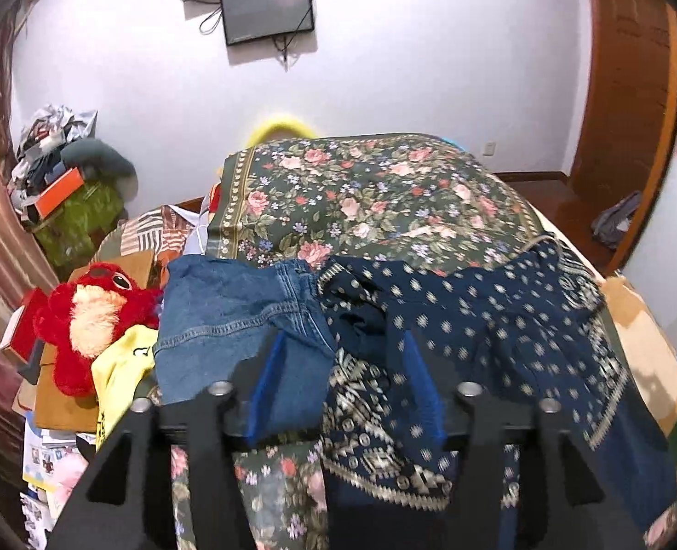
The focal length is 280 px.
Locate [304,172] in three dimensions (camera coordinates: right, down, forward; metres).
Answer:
(-0.076, -0.225, 0.591)

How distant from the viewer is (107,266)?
1.437 feet

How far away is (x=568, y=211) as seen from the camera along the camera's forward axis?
4.589ft

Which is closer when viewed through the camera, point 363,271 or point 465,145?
point 363,271

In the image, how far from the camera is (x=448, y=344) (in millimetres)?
284

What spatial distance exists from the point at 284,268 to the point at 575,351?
40.2 cm

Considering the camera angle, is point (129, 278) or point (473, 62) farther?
point (473, 62)

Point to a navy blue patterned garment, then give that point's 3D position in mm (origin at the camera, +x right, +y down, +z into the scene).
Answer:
(505, 316), at (186, 48, 276)

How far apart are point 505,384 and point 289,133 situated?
137.5cm

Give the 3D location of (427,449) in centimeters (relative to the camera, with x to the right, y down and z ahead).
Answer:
(8.5, 17.2, 22.9)

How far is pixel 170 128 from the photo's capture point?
111.3 cm

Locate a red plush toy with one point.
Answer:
[87,316]

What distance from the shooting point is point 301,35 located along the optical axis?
935mm

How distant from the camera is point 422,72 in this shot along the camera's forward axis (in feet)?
3.716

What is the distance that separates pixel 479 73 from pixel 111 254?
6.347 feet

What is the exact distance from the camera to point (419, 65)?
43.34 inches

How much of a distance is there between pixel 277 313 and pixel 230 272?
0.288 ft

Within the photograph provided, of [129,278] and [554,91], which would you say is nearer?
[129,278]

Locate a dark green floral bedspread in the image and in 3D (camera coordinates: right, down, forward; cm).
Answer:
(376,196), at (8.2, -16.9, 59.2)

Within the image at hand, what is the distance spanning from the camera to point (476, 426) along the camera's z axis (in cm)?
6.1
